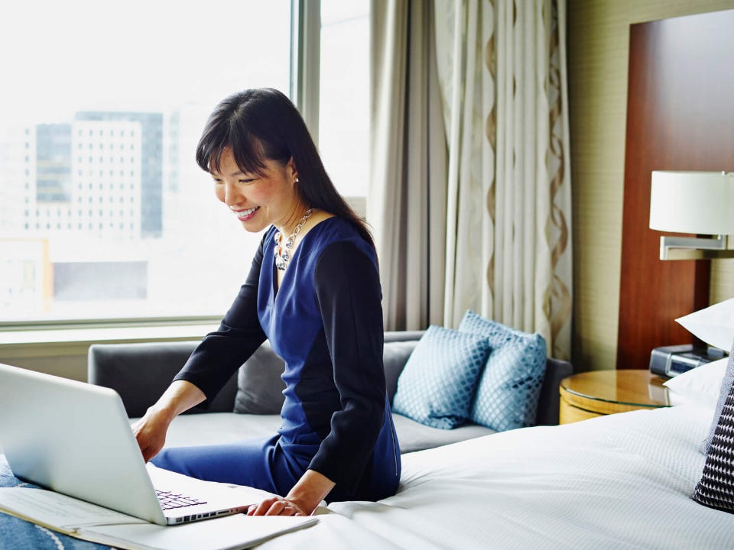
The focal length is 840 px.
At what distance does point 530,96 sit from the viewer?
361 centimetres

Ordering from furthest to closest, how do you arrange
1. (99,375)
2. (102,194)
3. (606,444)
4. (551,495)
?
(102,194), (99,375), (606,444), (551,495)

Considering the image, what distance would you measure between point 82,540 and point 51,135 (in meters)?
2.65

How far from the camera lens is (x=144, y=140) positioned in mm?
3590

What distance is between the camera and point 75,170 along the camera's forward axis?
3.47 metres

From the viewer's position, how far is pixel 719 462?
57.6 inches

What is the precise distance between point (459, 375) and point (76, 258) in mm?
1708

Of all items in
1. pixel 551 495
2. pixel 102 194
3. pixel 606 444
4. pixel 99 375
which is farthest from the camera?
pixel 102 194

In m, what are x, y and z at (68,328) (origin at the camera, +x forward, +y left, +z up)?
(3.47, 1.26, -0.23)

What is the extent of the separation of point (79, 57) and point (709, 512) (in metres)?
3.00

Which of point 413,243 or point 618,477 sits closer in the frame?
point 618,477

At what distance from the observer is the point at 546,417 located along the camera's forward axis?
3130 mm

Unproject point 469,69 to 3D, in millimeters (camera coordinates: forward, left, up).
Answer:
(3569, -431, 873)

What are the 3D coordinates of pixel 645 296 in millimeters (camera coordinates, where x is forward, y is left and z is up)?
(3337, -1088, -85)

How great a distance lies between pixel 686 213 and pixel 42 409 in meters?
2.07

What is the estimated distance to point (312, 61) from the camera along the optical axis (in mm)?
3719

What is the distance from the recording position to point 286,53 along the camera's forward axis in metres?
3.79

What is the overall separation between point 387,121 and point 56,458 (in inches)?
102

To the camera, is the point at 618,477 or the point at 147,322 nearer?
the point at 618,477

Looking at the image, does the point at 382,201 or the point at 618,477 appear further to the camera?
the point at 382,201

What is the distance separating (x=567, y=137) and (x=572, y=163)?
0.50 ft

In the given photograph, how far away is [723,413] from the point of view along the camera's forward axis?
58.7 inches

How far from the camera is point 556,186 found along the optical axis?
12.0ft
